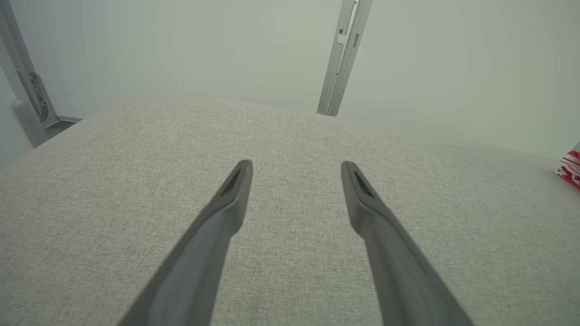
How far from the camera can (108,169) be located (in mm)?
235

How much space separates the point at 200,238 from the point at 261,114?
1.139 feet

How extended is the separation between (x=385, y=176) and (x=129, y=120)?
38.1 cm

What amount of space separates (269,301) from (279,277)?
0.061 feet

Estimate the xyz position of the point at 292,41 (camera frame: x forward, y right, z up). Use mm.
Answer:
(648, 11, 337)

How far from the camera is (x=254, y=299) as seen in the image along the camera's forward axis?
15.8 centimetres

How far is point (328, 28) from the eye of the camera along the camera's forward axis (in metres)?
0.625

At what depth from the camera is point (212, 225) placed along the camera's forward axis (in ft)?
0.233

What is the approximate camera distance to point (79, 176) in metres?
0.223

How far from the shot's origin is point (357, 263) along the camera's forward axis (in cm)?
19.0

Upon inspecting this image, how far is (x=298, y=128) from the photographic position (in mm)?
368

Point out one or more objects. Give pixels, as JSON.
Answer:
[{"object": "garment", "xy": [572, 168]}]

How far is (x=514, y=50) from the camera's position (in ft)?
2.035

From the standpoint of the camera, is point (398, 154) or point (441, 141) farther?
point (441, 141)

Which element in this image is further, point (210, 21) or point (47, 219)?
point (210, 21)

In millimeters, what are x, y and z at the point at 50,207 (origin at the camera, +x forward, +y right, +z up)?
(190, -218, -48)

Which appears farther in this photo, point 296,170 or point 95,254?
point 296,170

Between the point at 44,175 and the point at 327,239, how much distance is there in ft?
0.987
